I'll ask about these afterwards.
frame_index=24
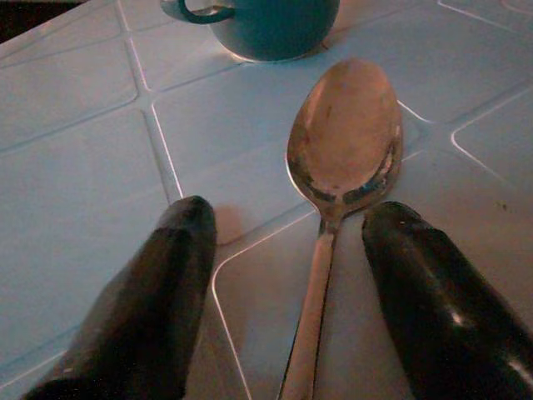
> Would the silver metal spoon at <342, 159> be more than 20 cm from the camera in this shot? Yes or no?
no
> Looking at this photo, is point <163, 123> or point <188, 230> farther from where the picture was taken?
point <163, 123>
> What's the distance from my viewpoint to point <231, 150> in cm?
14.3
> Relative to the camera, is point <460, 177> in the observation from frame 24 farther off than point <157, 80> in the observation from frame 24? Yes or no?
no
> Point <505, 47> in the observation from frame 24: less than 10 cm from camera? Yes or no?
no
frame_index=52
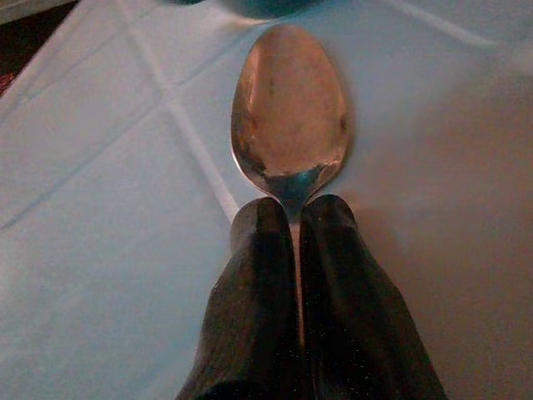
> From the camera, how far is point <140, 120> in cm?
16.9
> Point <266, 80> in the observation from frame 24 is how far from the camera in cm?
17.7
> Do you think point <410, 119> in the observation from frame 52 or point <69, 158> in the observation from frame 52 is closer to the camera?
point <410, 119> in the observation from frame 52
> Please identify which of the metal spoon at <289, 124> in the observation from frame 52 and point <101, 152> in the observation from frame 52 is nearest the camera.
metal spoon at <289, 124> in the observation from frame 52
